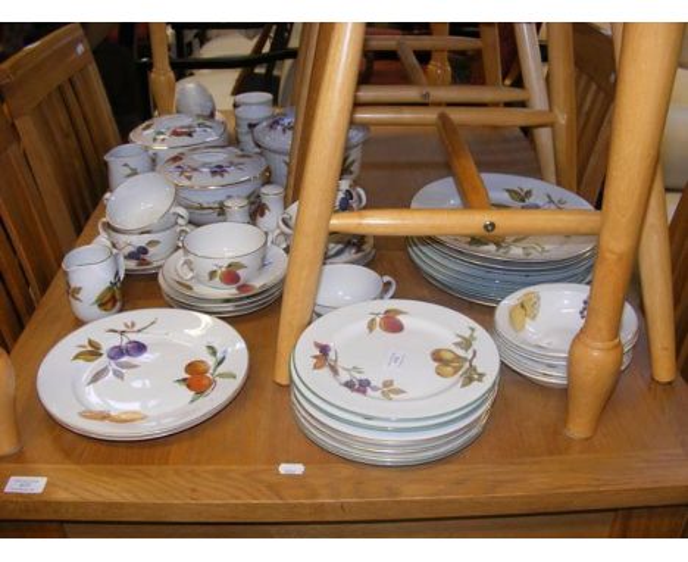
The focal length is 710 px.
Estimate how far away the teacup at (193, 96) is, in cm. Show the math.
Opposite edges: (174, 102), (215, 102)
True span ≈ 8.2 cm
Span in the image = 215 - 174 = 41 px
Depth = focal length * true span / span in the image = 710 * 8.2 / 41 = 142.0 cm
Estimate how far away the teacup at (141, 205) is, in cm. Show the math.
Opposite edges: (105, 212), (186, 212)
True span ≈ 11.9 cm
Span in the image = 186 - 105 = 81 px
Depth = focal length * true span / span in the image = 710 * 11.9 / 81 = 104.3 cm
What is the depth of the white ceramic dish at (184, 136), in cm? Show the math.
Opposite edges: (135, 144), (220, 118)
True span ≈ 15.7 cm
Span in the image = sqrt((220 - 135)^2 + (144 - 118)^2) = 89 px
Depth = focal length * true span / span in the image = 710 * 15.7 / 89 = 125.2 cm
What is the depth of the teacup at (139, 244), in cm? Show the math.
Opposite edges: (98, 223), (190, 229)
True span ≈ 12.6 cm
Span in the image = sqrt((190 - 98)^2 + (229 - 223)^2) = 92 px
Depth = focal length * true span / span in the image = 710 * 12.6 / 92 = 97.2 cm
